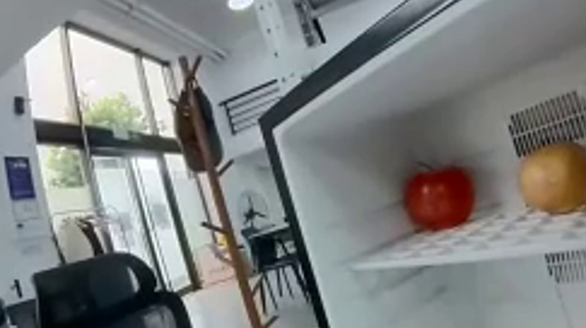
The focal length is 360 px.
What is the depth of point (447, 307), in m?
0.436
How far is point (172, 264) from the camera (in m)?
5.093
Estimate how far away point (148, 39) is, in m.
5.426
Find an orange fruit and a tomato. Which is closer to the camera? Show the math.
Orange fruit: pixel (558, 177), depth: about 24.7 cm
Tomato: pixel (437, 196), depth: about 38.2 cm
Comparison: 24.7 < 38.2
Answer: orange fruit
